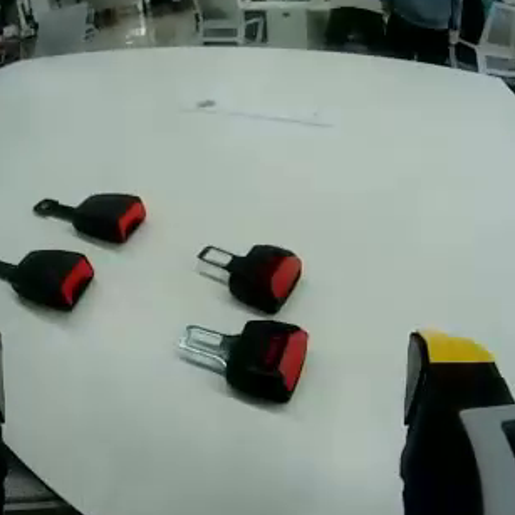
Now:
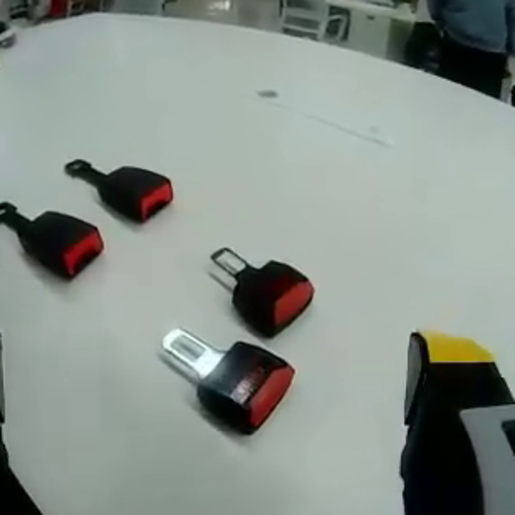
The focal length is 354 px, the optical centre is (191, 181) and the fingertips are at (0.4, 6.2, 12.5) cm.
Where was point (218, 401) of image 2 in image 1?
[247, 378]
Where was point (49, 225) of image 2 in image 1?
[36, 263]
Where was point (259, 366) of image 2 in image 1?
[275, 336]
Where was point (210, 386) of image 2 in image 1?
[236, 367]
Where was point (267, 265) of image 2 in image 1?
[252, 251]
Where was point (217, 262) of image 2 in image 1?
[205, 260]
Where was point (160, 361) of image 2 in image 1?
[178, 360]
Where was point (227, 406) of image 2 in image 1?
[257, 380]
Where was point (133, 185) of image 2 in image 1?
[105, 210]
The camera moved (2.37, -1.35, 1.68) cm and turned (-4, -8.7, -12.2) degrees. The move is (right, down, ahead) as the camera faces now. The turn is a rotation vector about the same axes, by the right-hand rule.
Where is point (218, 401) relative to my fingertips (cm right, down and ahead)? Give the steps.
Match in image 1: (247, 378)
Lens distortion: significant, but it mostly cancels in the depth
With the camera's turn undone = (247, 378) rotated by (4, 8.7, 12.2) degrees = (260, 364)
Shift in x = 260 − 218 = 42 px
Pixels from centre = 260 − 191 = 69 px
Depth = (focal length × move right − pixels from centre × move ahead) ÷ shift = (354 × 2.37 − 69 × 1.68) ÷ 42 = (838.98 − 115.92) ÷ 42 = 723.06 ÷ 42 = 17.2 cm
Right of the camera ≈ 1.6 cm
Down from the camera ≈ 12.4 cm
Offset = (right, down, depth) − fingertips = (1.6, 12.4, 17.2) − (0.4, 6.2, 12.5) = (1.2, 6.2, 4.7) cm
Would closing now pinch that exact spot? no
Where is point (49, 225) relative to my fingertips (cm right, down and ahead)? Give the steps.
Match in image 1: (36, 263)
Lens distortion: too large to triangulate
Estimated depth ≈ 30.5 cm
Right of the camera ≈ -13.0 cm
Down from the camera ≈ 4.1 cm
Offset = (right, down, depth) − fingertips = (-13.0, 4.1, 30.5) − (0.4, 6.2, 12.5) = (-13.4, -2.1, 18.0) cm
Would closing now pinch that exact spot? no
